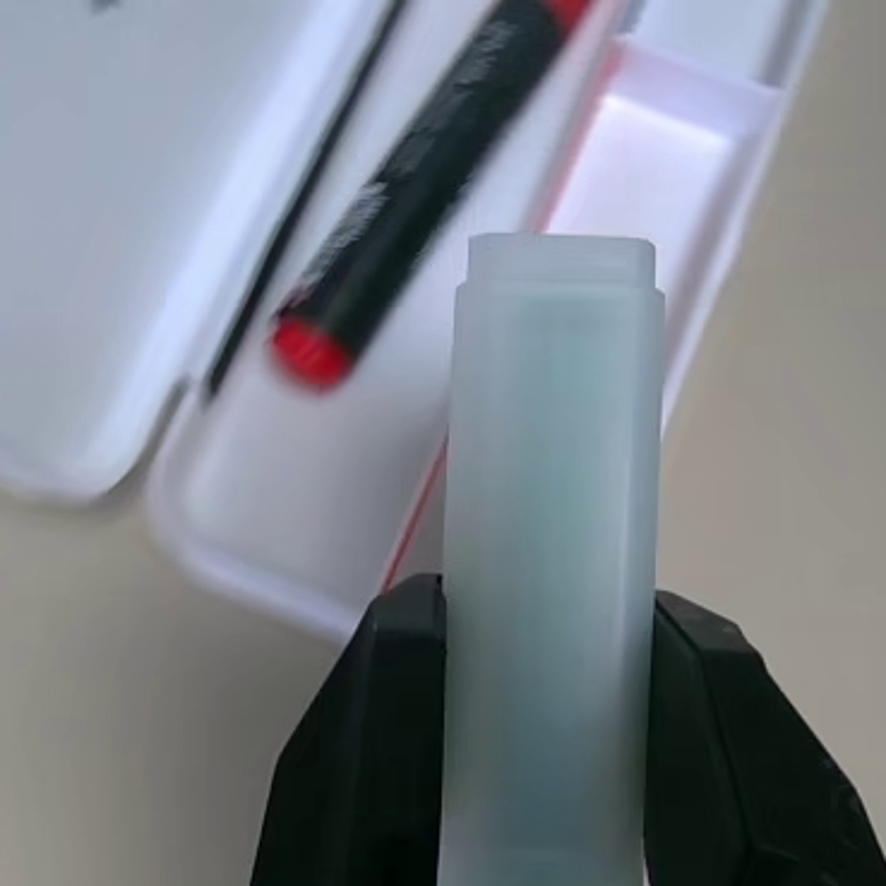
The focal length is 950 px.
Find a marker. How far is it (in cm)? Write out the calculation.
Pixel: (363, 265)
Edge pixels: (391, 154), (459, 200)
Apparent size = √((459 - 391)² + (200 - 154)²) = 82 px
Actual size ≈ 1.6 cm
Distance = focal length × actual size / apparent size = 950 × 1.6 / 82 = 18.5 cm
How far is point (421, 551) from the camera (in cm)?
18.4
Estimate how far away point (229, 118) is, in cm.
17.9
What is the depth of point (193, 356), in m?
0.182
